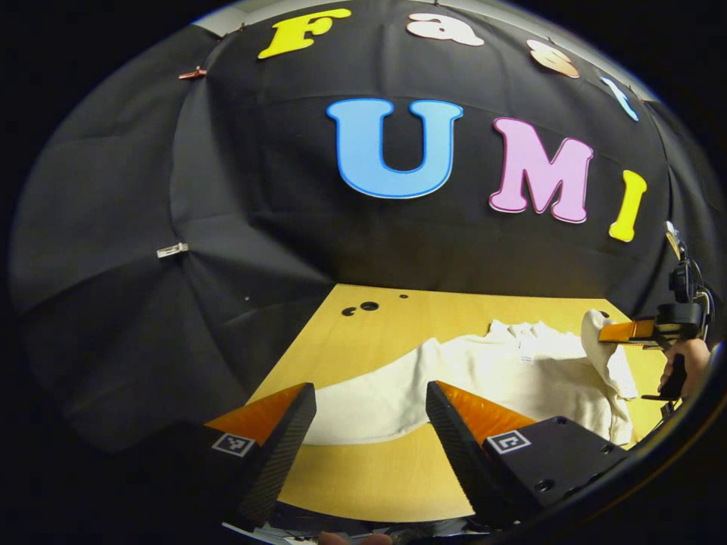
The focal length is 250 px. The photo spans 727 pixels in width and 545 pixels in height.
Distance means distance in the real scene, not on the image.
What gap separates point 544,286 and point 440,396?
789mm

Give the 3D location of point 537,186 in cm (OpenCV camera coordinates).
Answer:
(47.3, -27.2, 49.9)

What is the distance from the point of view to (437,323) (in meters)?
0.60

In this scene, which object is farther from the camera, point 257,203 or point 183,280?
point 257,203

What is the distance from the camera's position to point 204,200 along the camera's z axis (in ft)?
1.84

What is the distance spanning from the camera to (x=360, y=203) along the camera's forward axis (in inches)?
24.81

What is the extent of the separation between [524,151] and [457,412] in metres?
0.69

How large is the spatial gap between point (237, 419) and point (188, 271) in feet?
2.11

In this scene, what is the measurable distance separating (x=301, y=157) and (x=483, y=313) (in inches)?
27.99

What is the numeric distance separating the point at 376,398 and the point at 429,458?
0.16 meters

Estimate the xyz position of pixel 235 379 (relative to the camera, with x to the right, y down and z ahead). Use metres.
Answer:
(-0.433, 0.406, 0.662)

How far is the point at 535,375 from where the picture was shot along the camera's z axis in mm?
369

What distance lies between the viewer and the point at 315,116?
1.647 feet

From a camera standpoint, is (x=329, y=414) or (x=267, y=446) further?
(x=329, y=414)

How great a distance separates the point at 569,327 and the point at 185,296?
112.4 centimetres

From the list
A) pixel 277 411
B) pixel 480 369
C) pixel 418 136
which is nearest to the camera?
pixel 277 411

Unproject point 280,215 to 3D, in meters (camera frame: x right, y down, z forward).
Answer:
(-0.246, -0.194, 0.673)

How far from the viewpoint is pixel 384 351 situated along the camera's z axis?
0.50 m

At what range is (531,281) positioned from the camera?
2.185 ft

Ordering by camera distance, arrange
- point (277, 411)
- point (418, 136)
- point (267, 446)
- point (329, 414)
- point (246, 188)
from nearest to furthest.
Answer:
point (267, 446) → point (277, 411) → point (329, 414) → point (418, 136) → point (246, 188)

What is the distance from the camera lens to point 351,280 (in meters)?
0.79

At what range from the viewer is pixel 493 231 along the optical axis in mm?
607

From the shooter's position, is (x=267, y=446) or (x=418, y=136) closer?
(x=267, y=446)
